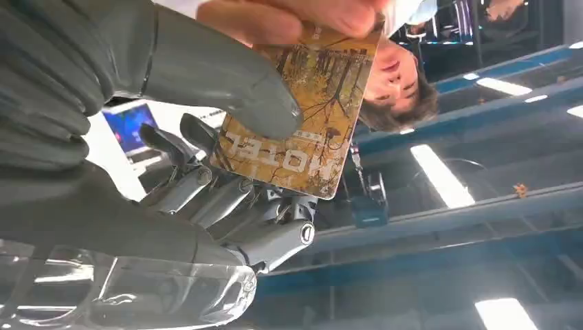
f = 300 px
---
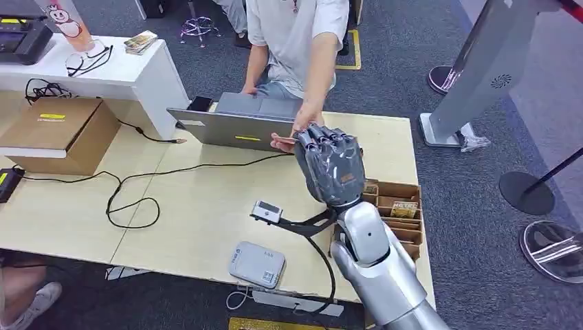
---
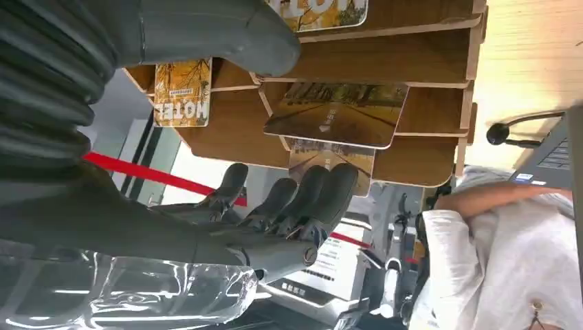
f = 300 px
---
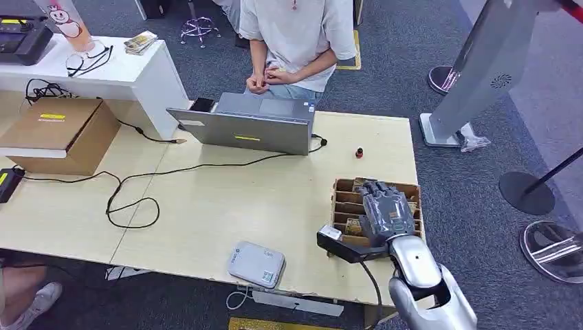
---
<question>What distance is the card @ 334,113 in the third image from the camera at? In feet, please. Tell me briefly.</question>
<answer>Looks like 0.4 ft.</answer>
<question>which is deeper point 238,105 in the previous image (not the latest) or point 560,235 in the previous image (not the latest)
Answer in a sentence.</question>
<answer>Point 560,235 in the previous image (not the latest) is further.</answer>
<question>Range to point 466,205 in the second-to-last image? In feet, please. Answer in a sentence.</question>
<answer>It's about 2.5 ft away.</answer>
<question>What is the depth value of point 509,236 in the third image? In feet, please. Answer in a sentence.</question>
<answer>It's about 2.3 ft away.</answer>
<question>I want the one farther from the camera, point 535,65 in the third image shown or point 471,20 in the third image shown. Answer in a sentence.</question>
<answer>I'd go with point 535,65 in the third image shown.</answer>
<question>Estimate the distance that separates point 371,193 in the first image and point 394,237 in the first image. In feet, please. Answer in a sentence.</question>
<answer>I get 1.7 ft.</answer>
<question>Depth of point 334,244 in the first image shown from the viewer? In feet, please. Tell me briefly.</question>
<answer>Close to 8.4 ft.</answer>
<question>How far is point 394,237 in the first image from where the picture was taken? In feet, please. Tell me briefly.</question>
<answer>Maybe 8.1 ft.</answer>
